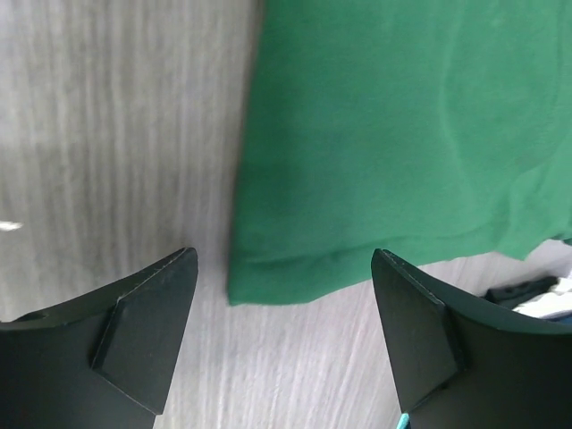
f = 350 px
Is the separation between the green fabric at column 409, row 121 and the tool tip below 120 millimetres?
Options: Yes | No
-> Yes
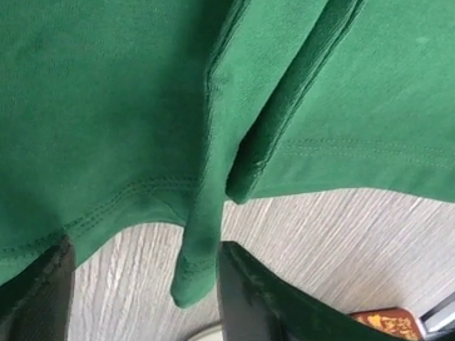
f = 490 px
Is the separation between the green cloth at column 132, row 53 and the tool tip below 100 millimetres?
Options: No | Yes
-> Yes
